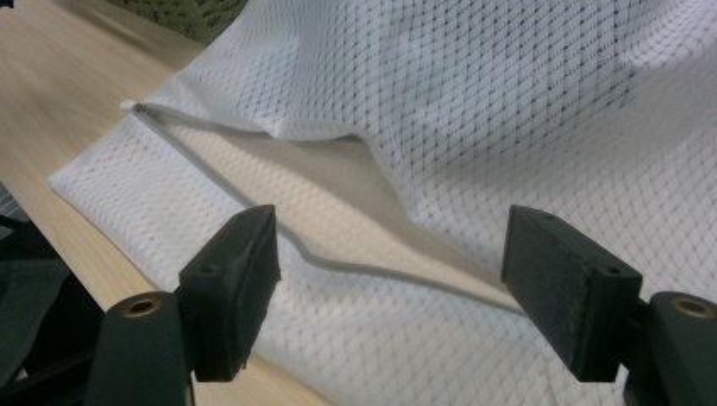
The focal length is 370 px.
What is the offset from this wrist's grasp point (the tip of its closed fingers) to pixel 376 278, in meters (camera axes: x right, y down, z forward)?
(0.000, 0.030, 0.067)

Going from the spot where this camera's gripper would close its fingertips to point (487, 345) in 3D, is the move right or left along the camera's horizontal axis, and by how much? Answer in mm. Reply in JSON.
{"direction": "right", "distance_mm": 46}

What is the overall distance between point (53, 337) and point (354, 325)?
8.30 inches

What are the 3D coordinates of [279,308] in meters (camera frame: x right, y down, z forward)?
(-0.038, 0.052, 0.180)

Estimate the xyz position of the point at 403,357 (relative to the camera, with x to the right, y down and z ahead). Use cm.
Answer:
(1.9, 6.6, 15.5)

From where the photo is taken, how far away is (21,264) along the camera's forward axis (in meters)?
0.263

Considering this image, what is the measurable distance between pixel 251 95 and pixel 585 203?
203 millimetres

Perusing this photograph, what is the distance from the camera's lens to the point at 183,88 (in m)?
0.267

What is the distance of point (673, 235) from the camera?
169mm

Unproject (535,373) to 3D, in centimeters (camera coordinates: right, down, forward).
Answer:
(7.2, 6.9, 14.8)

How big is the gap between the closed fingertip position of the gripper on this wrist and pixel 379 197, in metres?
0.095

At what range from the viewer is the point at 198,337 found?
6.7 centimetres

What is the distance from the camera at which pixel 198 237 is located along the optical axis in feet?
0.685

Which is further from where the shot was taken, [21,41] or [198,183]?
[21,41]

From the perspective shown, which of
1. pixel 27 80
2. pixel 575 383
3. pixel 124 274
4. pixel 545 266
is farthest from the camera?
pixel 27 80

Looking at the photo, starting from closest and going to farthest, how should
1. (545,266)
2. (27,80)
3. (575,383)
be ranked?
(545,266) < (575,383) < (27,80)

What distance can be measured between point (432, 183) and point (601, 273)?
121 mm

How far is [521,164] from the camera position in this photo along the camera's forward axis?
176 millimetres

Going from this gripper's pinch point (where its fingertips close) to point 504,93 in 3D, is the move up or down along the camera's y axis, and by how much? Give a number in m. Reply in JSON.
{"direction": "up", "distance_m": 0.056}

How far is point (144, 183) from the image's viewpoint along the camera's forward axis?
238 millimetres

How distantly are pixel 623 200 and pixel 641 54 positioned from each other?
6.5 centimetres

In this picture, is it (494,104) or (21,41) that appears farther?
(21,41)

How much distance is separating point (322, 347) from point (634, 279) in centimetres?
12.8

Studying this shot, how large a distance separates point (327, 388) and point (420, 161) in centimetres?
11.2

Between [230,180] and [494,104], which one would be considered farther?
[230,180]

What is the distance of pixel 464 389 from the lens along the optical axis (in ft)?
0.482

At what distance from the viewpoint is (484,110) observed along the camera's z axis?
6.69 inches
